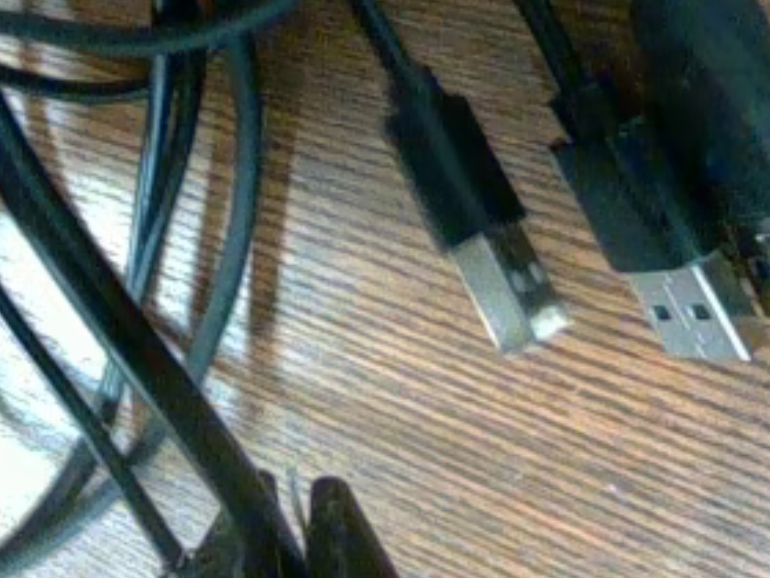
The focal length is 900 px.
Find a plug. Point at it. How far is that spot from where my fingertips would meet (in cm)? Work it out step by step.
Where the fingertips would meet: at (300, 517), depth: about 9.5 cm
Plug: at (471, 210), depth: about 10.4 cm
Forward = object depth - fingertip depth = 10.4 - 9.5 = 0.9 cm
Right of the fingertips: about 2.0 cm
Down from the fingertips: about -3.2 cm
Straight-line distance = sqrt(forward^2 + right^2 + down^2) = sqrt(0.9^2 + 2.0^2 + (-3.2)^2) = 3.9 cm
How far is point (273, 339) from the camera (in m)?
0.14
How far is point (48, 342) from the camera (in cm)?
16.4
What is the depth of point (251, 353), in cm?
14.3
